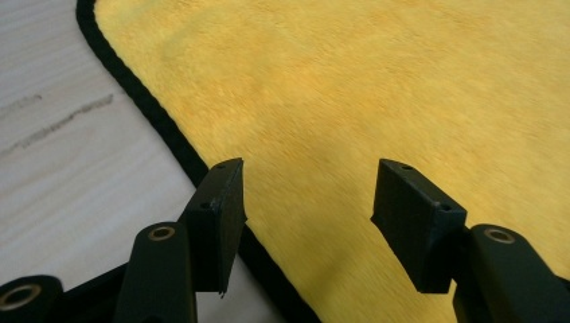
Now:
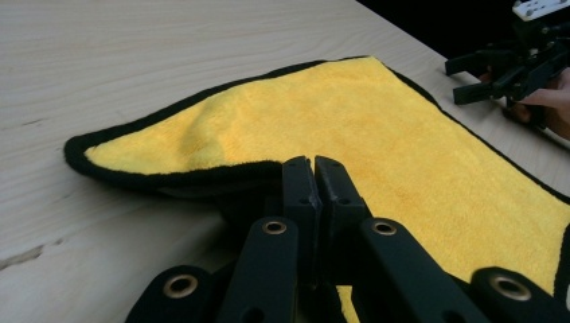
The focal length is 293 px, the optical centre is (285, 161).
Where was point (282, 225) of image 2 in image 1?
on the gripper
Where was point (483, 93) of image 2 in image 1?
out of view
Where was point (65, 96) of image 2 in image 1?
out of view
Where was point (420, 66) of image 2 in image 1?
out of view
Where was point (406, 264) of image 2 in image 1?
on the gripper
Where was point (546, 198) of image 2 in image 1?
out of view
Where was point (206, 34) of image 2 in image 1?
out of view
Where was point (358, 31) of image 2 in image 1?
out of view
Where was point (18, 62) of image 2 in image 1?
out of view
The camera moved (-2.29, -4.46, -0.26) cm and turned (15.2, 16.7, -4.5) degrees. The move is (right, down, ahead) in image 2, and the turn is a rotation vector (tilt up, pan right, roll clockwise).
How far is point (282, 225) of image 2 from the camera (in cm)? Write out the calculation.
Match in image 1: it moves with the camera, so can't triangulate
Depth by eye ≈ 7.2 cm
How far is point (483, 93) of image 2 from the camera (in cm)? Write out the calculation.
Match in image 1: out of view, so can't triangulate
Depth by eye ≈ 36.6 cm
